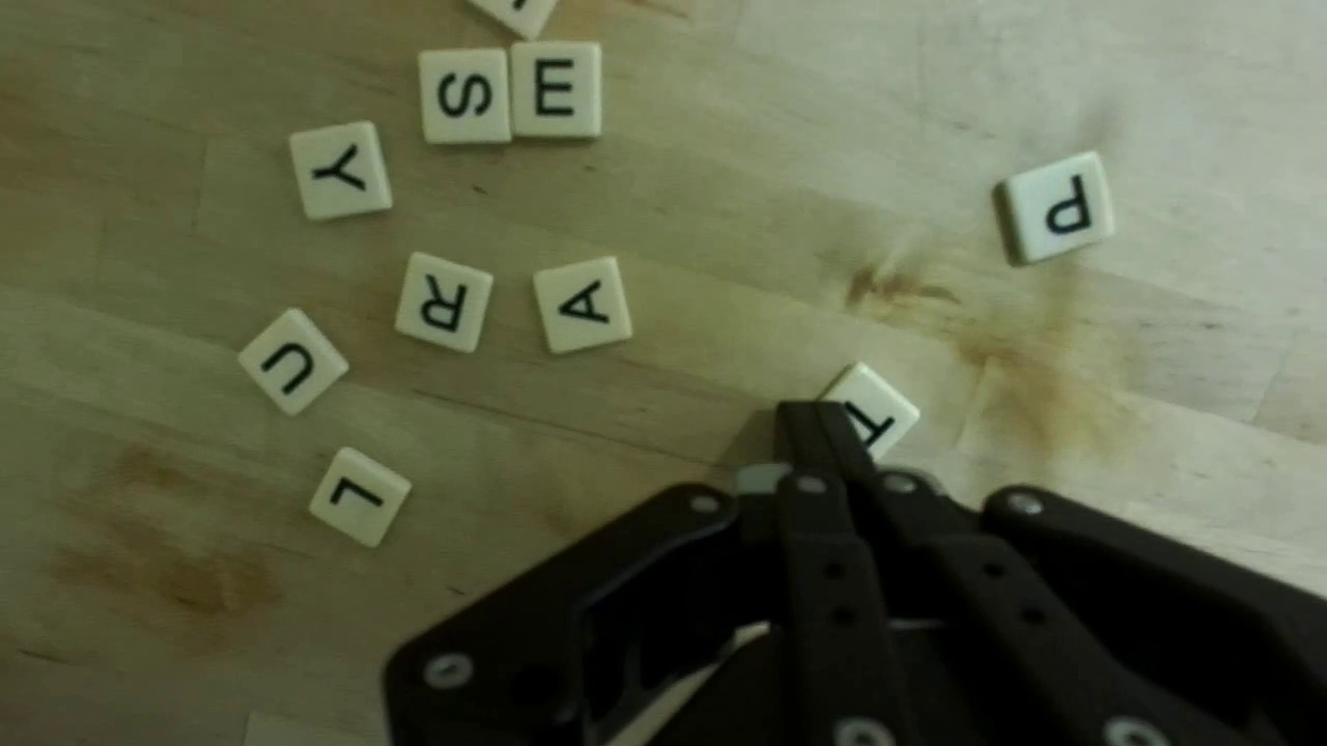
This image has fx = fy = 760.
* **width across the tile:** 0.020 metres
